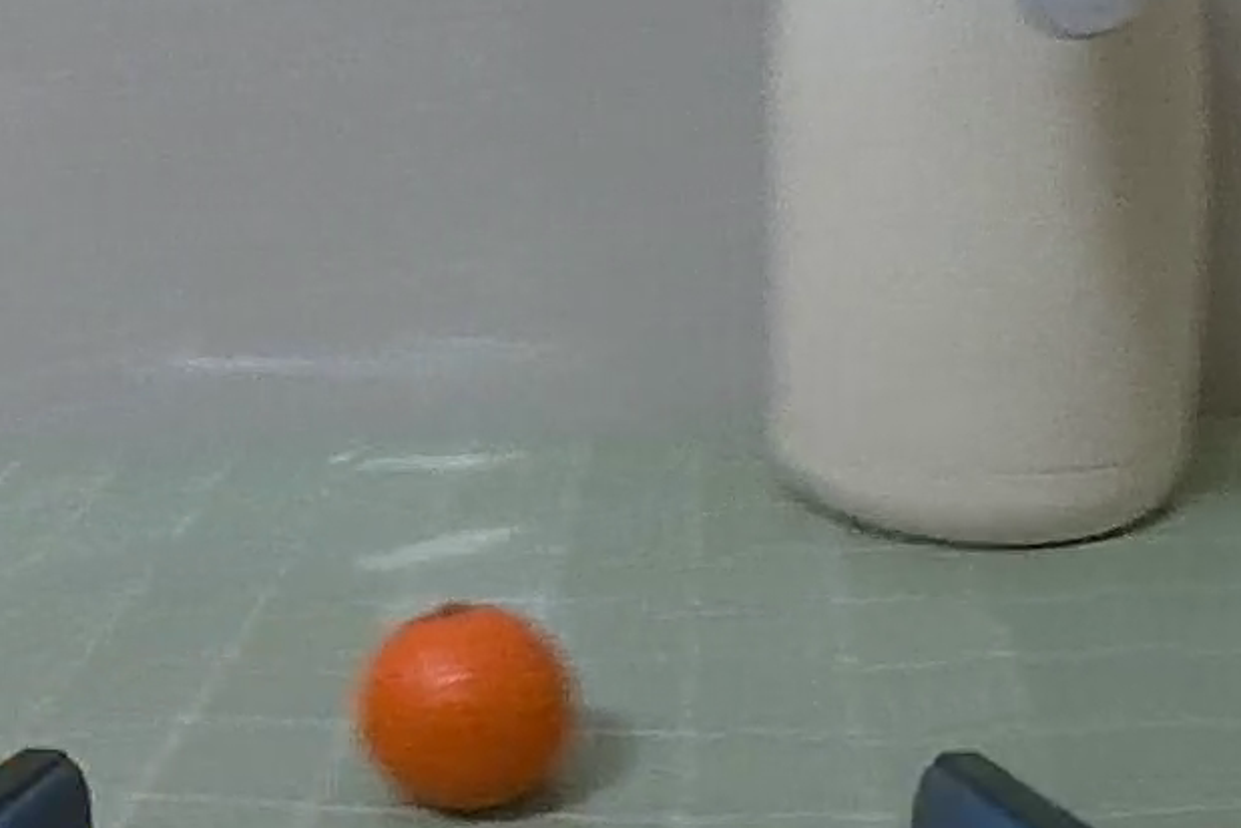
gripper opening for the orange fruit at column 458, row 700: 41 mm
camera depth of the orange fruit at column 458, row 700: 267 mm
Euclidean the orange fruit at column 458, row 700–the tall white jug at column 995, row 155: 193 mm
